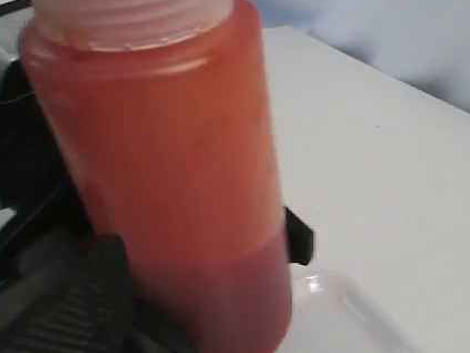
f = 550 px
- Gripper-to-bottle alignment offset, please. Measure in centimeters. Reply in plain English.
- To face the bottle head-on, the hand should translate 4.3 cm left and 5.0 cm up.
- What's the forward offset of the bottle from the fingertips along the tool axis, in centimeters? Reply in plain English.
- The approach-axis offset between the TCP and the bottle is 3.8 cm.
